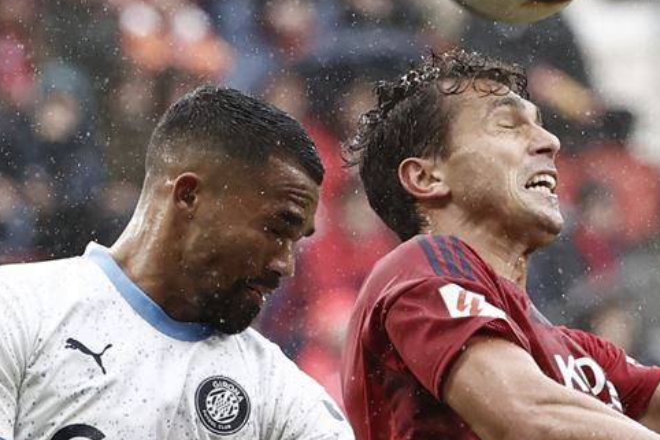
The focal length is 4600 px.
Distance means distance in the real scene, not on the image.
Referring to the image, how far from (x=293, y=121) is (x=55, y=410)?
99 centimetres

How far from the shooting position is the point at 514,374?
7.58 m

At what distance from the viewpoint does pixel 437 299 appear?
7.89 metres

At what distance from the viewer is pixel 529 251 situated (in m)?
8.79

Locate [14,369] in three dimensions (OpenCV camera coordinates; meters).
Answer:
(-0.61, 0.29, 8.90)

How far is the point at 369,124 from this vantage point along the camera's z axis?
30.2 feet

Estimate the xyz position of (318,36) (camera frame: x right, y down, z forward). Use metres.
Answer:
(-0.06, -0.96, 24.20)

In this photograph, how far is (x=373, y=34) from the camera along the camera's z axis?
2358cm

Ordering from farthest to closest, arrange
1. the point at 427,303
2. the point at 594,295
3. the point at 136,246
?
the point at 594,295 → the point at 136,246 → the point at 427,303

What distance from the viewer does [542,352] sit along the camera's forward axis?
836cm

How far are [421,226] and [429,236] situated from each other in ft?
1.85

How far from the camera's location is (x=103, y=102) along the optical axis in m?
22.8

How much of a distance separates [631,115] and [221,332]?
14.9 metres

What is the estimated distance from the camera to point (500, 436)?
294 inches

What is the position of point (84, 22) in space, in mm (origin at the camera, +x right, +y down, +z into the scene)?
(-1248, -1001, 23437)

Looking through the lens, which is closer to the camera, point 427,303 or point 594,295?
point 427,303

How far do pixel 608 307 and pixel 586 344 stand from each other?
454 inches

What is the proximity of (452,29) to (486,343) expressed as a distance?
16.7 metres

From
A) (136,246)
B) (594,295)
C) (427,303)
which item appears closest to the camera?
(427,303)

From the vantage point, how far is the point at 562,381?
8.38 metres

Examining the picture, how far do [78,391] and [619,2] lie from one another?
1771 centimetres

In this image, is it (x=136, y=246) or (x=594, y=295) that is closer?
(x=136, y=246)

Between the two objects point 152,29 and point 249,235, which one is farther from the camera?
point 152,29
